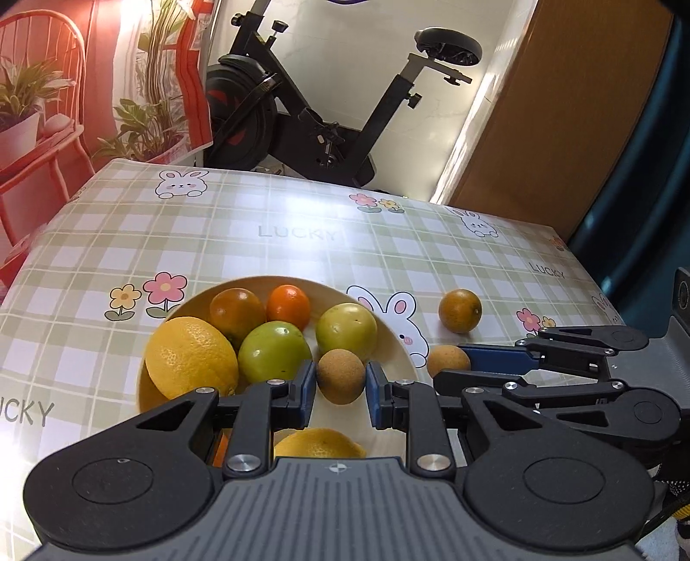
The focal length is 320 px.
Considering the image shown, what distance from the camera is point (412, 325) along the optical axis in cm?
30.0

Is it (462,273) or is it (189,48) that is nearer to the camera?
(462,273)

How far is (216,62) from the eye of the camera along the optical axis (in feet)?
3.04

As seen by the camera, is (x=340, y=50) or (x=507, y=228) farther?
(x=340, y=50)

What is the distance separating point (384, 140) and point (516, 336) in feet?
3.54

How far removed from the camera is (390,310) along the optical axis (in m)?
0.31

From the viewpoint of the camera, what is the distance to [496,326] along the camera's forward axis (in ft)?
1.08

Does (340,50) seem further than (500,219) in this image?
Yes

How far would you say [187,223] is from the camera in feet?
1.05

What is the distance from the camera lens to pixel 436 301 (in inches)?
13.07

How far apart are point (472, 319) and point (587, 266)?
55.0cm

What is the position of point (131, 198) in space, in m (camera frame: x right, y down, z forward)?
(-0.258, -0.115, 0.329)

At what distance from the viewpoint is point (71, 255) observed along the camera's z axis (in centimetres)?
24.6

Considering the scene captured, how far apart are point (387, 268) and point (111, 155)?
32.27 inches

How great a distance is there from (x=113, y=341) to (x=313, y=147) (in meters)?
1.00

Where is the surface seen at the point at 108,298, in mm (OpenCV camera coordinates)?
(-200, 6, 229)

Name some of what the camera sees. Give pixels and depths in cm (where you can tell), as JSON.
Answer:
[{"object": "green checked cloth", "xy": [268, 241], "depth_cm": 33.3}, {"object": "cream bowl", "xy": [397, 340], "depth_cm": 24.5}, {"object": "exercise bike", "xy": [301, 108]}, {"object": "small brown fruit", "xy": [340, 376], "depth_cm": 14.2}, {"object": "dark orange", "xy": [459, 311], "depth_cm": 28.4}]

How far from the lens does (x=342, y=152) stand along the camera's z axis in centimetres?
103.1
